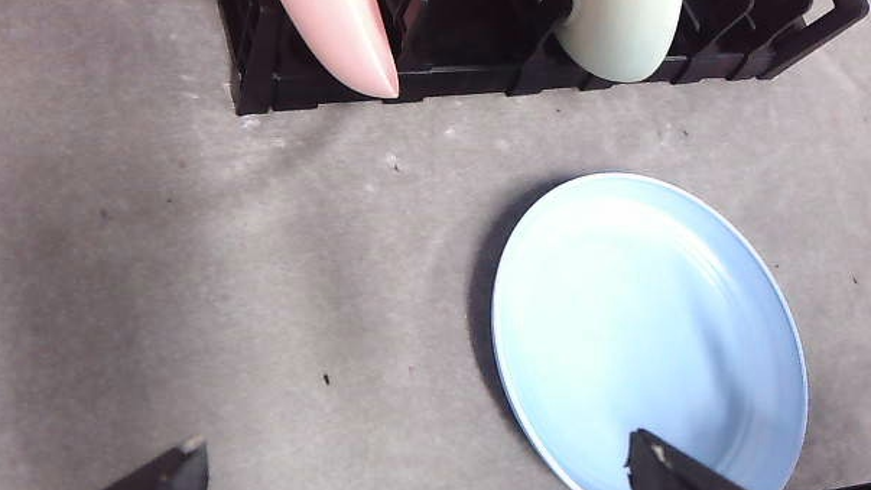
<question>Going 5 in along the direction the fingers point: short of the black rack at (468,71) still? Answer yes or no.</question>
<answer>yes</answer>
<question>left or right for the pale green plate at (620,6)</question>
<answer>right</answer>
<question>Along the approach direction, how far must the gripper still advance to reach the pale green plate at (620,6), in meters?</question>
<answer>0.213 m</answer>
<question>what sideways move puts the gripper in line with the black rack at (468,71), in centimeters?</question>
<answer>right by 2.6 cm</answer>
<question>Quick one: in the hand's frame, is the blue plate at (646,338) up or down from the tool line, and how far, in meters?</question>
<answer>down by 0.089 m</answer>
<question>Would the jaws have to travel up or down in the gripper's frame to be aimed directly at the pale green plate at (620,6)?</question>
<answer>up</answer>
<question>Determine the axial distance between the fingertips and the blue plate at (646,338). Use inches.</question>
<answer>9.8 in</answer>
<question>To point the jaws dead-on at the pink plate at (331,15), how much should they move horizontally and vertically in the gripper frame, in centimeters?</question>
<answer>left by 3.3 cm / up by 8.3 cm</answer>
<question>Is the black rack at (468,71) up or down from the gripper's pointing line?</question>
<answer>up</answer>
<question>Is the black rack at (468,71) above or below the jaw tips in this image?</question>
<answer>above</answer>
